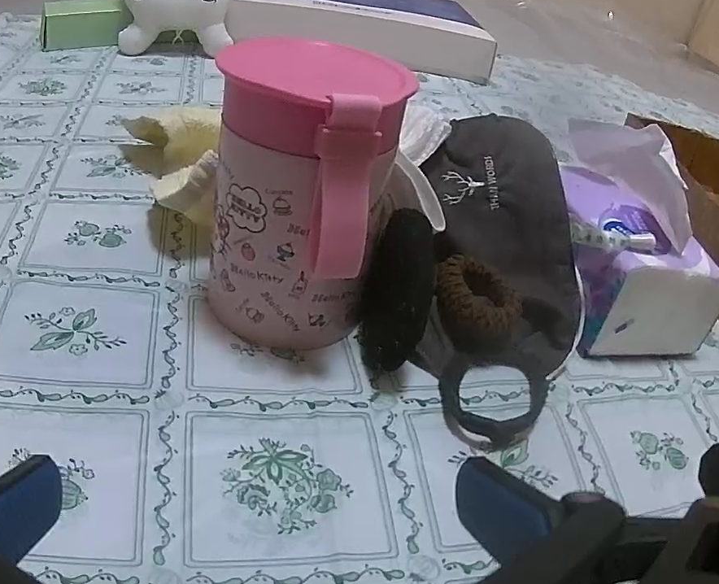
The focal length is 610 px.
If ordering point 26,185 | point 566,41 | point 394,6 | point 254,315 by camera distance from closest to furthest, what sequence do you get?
point 254,315
point 26,185
point 394,6
point 566,41

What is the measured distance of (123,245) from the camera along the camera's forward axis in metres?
0.346

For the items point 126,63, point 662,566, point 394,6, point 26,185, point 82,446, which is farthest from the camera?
point 394,6

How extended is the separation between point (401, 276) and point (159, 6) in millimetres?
487

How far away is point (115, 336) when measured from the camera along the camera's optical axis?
0.287 metres

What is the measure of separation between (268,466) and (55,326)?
0.133 meters

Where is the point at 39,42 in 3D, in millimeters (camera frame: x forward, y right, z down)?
(617, -375, -310)

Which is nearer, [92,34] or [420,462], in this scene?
[420,462]

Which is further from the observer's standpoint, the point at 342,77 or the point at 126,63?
the point at 126,63

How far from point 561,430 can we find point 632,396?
6.3cm

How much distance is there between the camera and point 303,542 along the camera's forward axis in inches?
8.87

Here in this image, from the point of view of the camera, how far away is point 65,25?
60.0 centimetres

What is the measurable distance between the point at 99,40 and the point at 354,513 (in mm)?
627

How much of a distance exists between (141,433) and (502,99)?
0.589 metres

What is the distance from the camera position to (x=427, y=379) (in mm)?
307

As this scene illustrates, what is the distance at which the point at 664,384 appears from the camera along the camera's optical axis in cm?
34.3

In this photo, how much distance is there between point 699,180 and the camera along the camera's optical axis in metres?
0.604

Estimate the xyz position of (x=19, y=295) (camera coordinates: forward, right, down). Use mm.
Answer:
(291, -183, 1)

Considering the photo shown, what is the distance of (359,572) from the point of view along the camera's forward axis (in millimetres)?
219

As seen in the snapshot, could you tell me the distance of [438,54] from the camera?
2.303 feet

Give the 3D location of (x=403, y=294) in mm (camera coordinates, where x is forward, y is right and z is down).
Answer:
(287, 21, 1)

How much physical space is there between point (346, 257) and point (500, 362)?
11.5 centimetres

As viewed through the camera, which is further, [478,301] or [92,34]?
[92,34]
